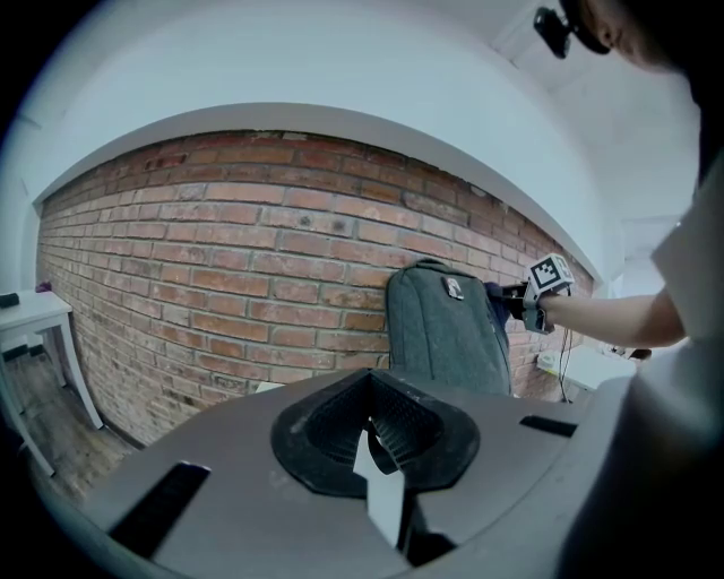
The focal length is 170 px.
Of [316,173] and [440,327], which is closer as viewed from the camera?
[440,327]

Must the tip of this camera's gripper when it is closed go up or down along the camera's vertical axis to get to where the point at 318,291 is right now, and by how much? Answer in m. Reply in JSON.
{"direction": "up", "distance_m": 0.044}

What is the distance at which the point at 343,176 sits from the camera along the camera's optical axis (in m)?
0.397

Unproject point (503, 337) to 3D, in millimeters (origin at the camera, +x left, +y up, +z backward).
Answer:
(-308, -111, -305)

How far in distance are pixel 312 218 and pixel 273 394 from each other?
1.308 ft

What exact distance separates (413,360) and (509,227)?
0.674 meters

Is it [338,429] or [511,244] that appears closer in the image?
[338,429]

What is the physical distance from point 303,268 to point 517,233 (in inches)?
32.06

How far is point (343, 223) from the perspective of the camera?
40.9 centimetres

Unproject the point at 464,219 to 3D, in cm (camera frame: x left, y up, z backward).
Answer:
(-32.3, 21.9, -48.2)

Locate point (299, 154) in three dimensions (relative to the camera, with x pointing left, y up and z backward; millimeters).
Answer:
(172, 354, -366)

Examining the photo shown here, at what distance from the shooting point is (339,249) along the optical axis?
41.2 centimetres

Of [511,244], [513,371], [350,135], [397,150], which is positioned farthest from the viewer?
[513,371]

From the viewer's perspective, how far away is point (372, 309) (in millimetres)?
441

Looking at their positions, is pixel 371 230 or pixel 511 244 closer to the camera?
pixel 371 230

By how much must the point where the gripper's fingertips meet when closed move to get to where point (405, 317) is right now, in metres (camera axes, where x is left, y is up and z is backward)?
(-0.065, 0.000, -0.185)

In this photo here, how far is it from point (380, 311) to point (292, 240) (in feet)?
0.946

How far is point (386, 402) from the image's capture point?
87 mm

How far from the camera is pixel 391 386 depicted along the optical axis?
0.084m

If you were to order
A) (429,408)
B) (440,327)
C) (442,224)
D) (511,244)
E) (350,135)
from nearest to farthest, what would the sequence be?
(429,408) → (440,327) → (350,135) → (442,224) → (511,244)

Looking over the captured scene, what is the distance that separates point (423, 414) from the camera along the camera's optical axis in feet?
0.203

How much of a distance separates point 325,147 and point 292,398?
21.10 inches

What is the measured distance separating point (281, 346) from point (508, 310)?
1.911 ft

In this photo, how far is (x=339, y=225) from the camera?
0.407 metres

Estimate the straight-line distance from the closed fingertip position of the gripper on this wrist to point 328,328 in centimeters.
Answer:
33.1

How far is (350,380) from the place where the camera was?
0.301 ft

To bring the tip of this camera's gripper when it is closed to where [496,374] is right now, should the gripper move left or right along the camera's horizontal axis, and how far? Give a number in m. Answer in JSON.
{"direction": "right", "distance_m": 0.221}
